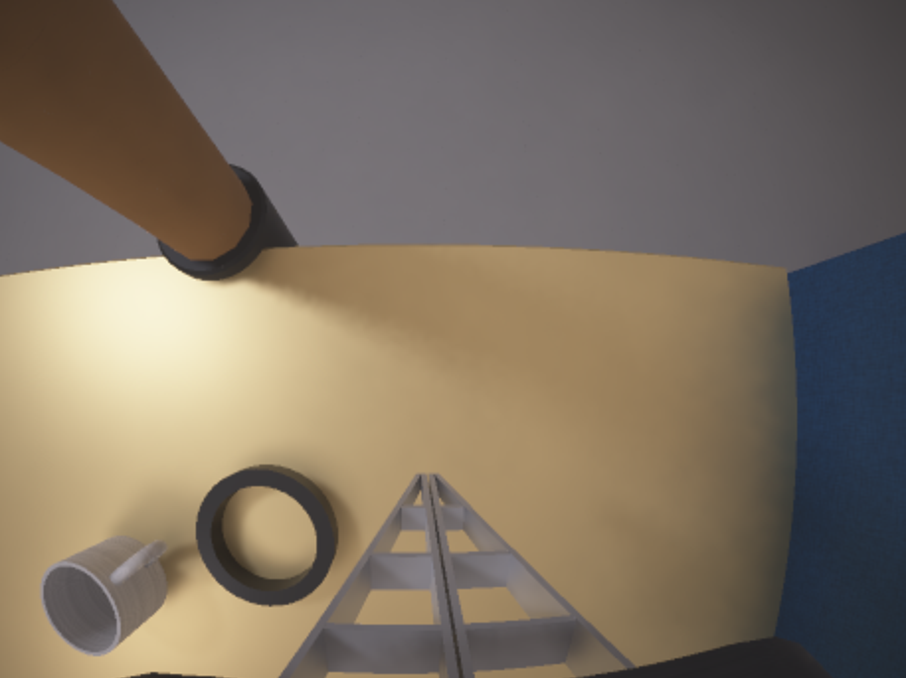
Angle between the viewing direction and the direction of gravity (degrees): 10 degrees
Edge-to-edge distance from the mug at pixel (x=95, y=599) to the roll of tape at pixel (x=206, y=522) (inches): 0.9 inches
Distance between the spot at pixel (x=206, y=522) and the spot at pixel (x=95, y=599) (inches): 5.4 inches
